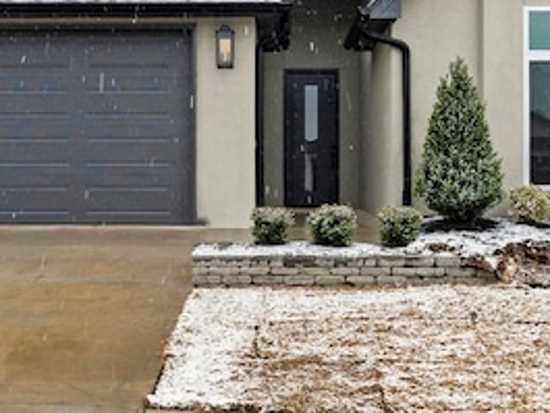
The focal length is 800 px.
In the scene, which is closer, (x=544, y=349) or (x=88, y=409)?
(x=88, y=409)

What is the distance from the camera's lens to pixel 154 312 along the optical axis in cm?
604

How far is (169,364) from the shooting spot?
15.4ft

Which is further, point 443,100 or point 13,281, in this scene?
point 443,100

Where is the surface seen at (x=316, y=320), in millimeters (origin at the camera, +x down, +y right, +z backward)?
(794, 294, -5763)

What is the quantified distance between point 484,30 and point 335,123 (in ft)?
13.2

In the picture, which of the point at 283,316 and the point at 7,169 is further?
the point at 7,169

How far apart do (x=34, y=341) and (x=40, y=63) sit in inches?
242

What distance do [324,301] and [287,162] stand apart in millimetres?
7369

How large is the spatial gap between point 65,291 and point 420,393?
3544 millimetres

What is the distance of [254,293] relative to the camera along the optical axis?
22.0 ft

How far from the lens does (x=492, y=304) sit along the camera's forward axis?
6.29 metres

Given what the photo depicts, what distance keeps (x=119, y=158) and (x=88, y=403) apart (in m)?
6.79

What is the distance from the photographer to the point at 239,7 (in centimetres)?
999

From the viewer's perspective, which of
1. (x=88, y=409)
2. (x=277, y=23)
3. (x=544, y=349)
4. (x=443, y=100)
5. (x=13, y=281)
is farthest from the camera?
(x=277, y=23)

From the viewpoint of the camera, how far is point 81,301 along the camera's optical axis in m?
6.39

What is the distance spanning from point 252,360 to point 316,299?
69.7 inches

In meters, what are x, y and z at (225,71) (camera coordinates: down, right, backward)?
(-1.77, -0.65, -10.40)

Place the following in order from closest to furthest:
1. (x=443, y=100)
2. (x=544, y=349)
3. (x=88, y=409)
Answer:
(x=88, y=409) < (x=544, y=349) < (x=443, y=100)

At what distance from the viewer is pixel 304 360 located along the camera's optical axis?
4791 mm

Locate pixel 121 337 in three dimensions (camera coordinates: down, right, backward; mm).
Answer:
(844, -1001, -5357)

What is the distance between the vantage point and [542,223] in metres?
9.23

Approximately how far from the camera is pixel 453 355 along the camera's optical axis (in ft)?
16.1
